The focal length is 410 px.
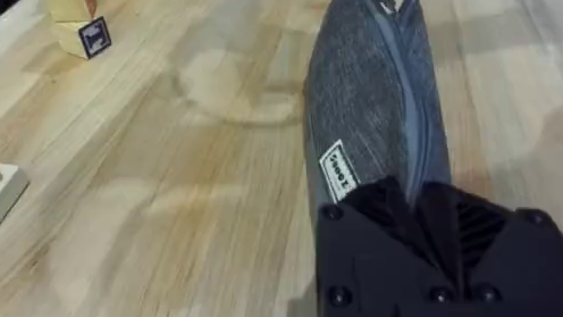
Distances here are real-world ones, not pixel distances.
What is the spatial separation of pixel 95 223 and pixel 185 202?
0.054 meters

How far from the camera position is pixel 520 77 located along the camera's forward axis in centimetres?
37.8

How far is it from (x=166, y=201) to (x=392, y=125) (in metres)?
0.154

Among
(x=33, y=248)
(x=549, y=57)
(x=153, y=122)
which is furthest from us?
(x=549, y=57)

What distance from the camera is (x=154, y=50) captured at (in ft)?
1.267

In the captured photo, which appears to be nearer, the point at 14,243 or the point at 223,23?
the point at 14,243

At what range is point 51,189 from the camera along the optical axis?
28.0 centimetres

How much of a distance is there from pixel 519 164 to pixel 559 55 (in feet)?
0.595

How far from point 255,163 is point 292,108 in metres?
0.066

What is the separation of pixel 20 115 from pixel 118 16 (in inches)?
5.91

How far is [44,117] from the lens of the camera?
0.324 m

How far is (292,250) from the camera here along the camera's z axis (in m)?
0.253

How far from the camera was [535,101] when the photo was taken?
13.93 inches

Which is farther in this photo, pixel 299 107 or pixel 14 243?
pixel 299 107

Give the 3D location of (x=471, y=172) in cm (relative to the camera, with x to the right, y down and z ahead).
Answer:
(14.1, 1.0, 29.7)

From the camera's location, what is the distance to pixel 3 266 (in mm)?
243

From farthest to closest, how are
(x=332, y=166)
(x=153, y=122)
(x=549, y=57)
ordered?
(x=549, y=57), (x=153, y=122), (x=332, y=166)

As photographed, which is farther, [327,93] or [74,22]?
[74,22]

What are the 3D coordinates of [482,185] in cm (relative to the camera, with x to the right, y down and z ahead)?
(14.5, 2.0, 28.9)

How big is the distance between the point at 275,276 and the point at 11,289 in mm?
143

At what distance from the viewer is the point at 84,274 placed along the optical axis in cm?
24.1

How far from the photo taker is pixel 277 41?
0.403 metres

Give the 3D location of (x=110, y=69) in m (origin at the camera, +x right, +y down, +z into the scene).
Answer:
(-0.147, -0.076, 0.366)
